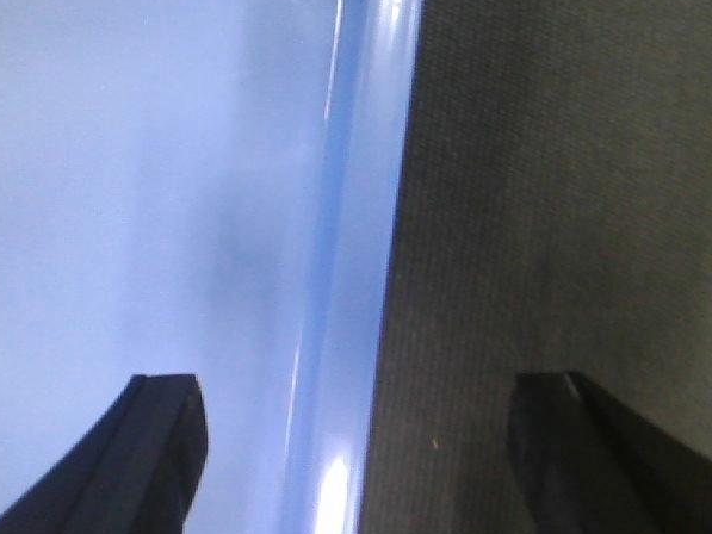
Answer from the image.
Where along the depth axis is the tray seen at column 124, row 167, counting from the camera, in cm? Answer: 18.1
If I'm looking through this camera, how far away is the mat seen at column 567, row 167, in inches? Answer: 8.5
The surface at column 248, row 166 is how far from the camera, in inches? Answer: 7.5
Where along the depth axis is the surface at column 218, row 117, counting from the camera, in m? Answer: 0.179
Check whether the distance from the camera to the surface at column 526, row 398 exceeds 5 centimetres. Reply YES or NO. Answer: YES
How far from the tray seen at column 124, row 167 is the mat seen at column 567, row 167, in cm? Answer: 15.2
